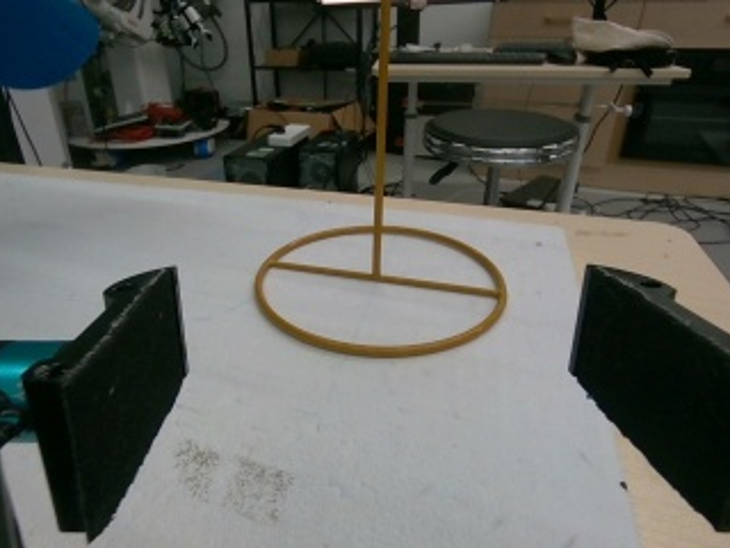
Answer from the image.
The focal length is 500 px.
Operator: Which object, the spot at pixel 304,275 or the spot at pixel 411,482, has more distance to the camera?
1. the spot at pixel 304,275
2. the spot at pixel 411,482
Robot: 1.
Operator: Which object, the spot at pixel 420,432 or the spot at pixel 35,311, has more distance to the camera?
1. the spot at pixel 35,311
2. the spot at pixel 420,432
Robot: 1.
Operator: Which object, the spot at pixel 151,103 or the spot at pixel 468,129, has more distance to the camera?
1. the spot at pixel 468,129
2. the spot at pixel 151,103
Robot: 2.
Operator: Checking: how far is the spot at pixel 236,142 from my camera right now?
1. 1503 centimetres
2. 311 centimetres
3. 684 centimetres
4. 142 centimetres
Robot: 2.
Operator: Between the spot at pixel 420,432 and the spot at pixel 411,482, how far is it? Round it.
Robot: 3 centimetres
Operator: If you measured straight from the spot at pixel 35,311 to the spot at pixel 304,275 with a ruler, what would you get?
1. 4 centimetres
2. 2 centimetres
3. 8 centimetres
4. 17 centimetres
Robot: 4.
